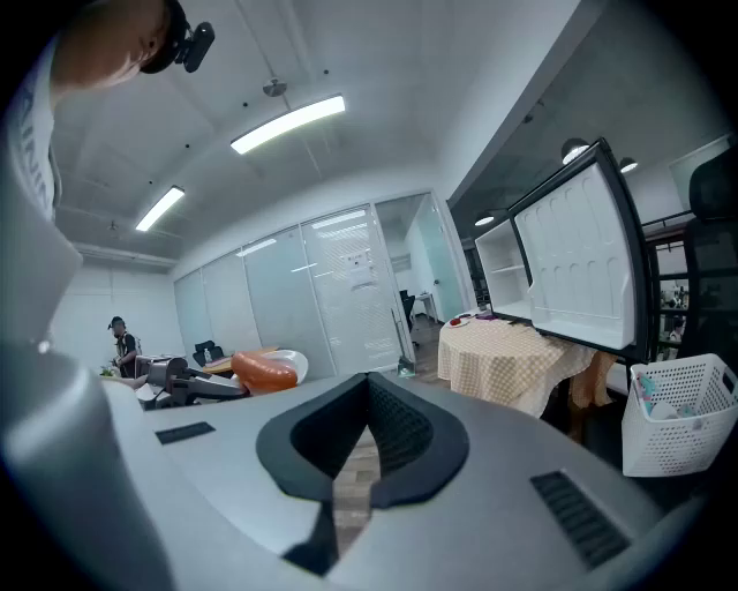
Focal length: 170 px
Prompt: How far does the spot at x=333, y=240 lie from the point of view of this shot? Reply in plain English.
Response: 213 centimeters or so.

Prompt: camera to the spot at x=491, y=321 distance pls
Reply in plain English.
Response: About 77 centimeters.

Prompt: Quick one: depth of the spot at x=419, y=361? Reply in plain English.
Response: The camera is 209 centimeters from the spot at x=419, y=361.

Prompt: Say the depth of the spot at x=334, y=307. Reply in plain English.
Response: 213 centimeters.

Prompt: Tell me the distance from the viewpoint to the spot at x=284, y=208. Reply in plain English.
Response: 215 centimeters, roughly.

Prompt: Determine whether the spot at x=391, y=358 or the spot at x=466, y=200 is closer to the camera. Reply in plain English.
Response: The spot at x=391, y=358, by the look of it.

